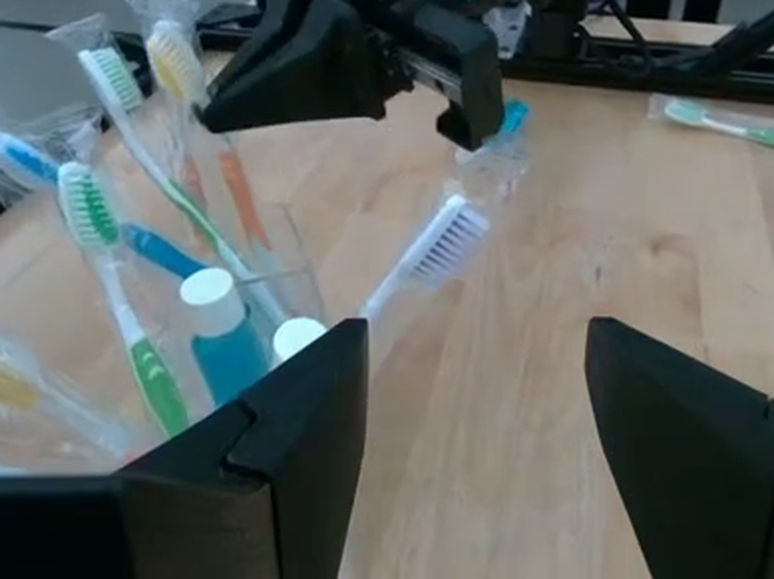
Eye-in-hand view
After a horizontal flip of this frame, like a selfie preview, where would the teal white-capped tube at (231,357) appear: left or right?

right

Seen from the wrist camera, if the white cap at (207,293) were carried over to a box held by the gripper, which way would the white cap at (207,293) move, left or right?

right

